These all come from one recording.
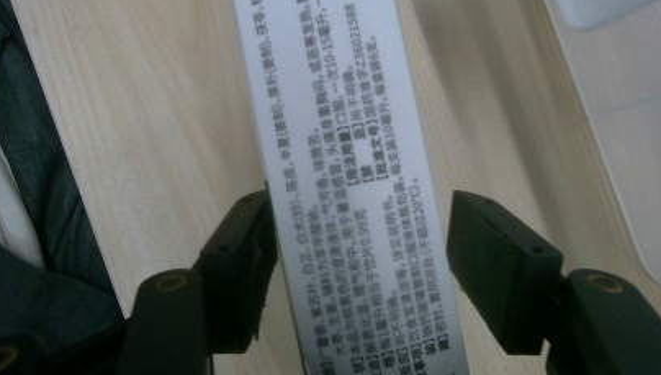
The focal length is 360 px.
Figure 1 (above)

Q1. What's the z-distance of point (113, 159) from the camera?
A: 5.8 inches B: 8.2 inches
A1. A

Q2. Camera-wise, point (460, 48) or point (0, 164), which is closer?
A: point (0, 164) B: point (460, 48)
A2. B

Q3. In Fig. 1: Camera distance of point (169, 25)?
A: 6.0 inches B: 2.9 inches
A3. A

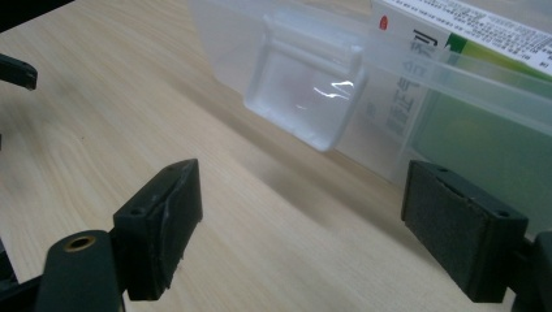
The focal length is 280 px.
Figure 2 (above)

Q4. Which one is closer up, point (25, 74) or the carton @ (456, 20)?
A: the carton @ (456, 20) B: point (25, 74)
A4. A

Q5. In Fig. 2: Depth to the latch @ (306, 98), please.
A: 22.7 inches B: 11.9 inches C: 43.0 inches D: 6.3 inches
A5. D

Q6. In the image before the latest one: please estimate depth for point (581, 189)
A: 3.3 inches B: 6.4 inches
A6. B

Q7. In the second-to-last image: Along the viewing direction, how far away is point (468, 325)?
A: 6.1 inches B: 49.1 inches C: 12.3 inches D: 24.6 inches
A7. A

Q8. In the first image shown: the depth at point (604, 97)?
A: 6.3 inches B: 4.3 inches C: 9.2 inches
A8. A

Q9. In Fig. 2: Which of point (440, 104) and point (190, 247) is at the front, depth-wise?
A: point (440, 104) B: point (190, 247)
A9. A

